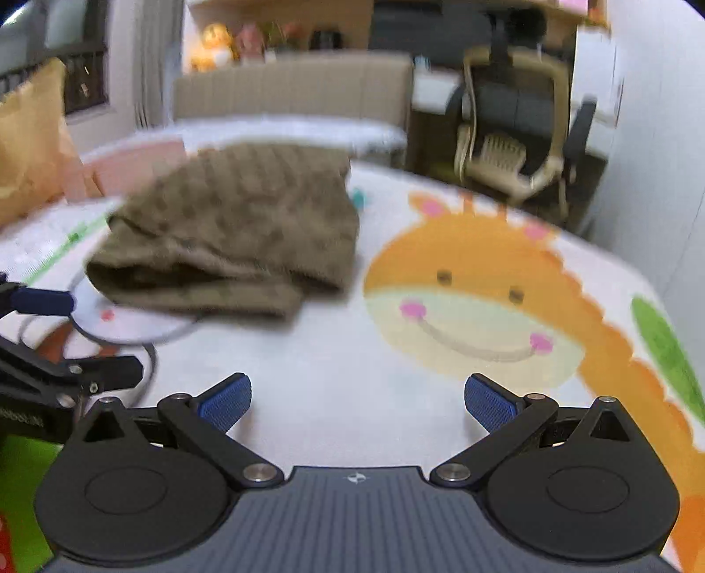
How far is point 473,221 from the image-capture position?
35.7cm

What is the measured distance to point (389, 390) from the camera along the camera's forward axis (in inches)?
7.04

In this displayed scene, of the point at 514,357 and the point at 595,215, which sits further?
the point at 595,215

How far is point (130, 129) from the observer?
2.042 metres

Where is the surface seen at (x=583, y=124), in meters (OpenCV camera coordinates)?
(0.702, -0.552, 0.741)

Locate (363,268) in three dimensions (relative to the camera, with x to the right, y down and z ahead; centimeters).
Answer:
(0.4, -2.7, 27.8)

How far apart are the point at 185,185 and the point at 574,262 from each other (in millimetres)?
391

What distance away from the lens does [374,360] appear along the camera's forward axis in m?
0.197

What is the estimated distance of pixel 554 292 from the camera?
263 mm

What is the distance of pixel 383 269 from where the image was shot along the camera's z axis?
279 mm

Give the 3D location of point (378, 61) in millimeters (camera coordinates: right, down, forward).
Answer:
(89, -1032, 1148)

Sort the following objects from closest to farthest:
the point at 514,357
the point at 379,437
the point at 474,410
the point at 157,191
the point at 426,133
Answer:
the point at 474,410
the point at 379,437
the point at 514,357
the point at 157,191
the point at 426,133

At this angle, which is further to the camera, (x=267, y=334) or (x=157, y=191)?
(x=157, y=191)

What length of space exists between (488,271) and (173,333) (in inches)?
10.54

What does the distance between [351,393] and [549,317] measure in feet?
0.574

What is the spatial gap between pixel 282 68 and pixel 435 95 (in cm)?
76.0

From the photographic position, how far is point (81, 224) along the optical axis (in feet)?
1.130

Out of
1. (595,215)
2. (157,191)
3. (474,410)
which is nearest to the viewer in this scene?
(474,410)

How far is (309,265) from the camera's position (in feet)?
0.763

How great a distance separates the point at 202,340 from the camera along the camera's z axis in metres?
0.198

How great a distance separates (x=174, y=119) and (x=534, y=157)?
6.818 ft

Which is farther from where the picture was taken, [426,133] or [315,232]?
[426,133]

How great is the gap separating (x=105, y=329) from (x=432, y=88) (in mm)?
1462
